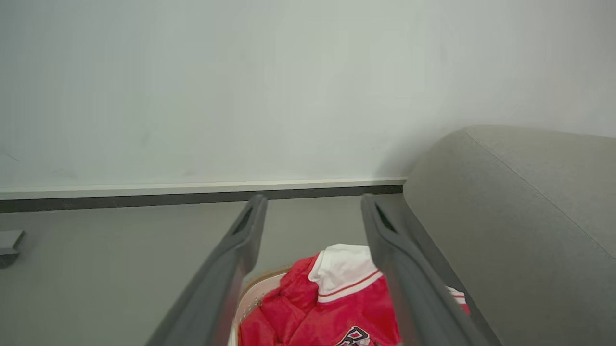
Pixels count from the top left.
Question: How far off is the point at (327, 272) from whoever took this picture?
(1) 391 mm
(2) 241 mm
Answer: 1

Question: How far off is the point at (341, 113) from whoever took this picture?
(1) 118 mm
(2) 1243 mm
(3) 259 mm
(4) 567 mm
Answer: 4

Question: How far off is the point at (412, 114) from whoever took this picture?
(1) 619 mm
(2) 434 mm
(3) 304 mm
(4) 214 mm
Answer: 1

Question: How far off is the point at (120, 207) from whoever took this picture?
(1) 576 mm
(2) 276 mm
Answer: 1

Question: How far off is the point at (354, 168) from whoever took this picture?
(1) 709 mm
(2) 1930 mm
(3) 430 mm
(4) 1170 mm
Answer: 1

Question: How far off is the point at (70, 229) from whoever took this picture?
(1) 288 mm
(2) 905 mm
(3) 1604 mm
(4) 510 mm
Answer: 4

